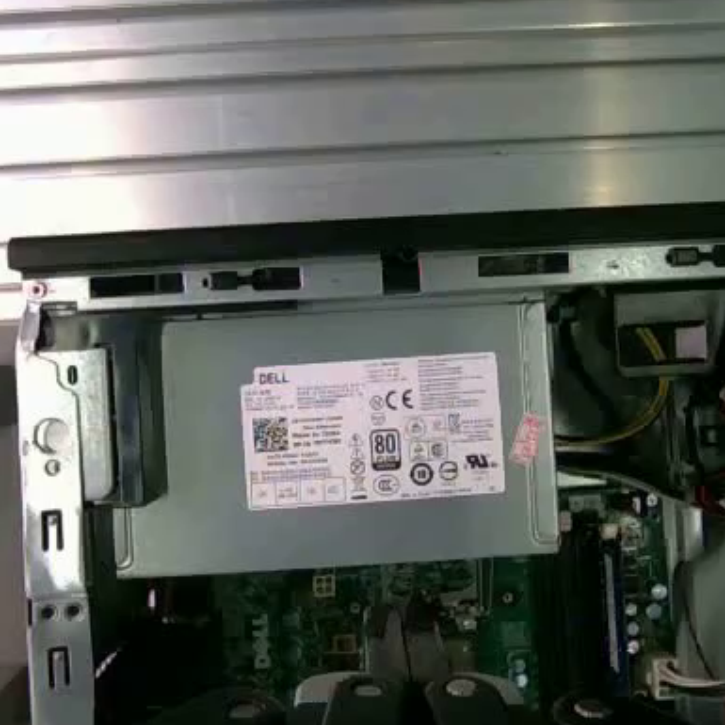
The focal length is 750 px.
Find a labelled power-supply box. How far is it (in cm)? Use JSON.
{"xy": [338, 439], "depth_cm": 22.3}
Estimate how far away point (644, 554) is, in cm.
36.3
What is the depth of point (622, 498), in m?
0.36
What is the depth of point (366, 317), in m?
0.22
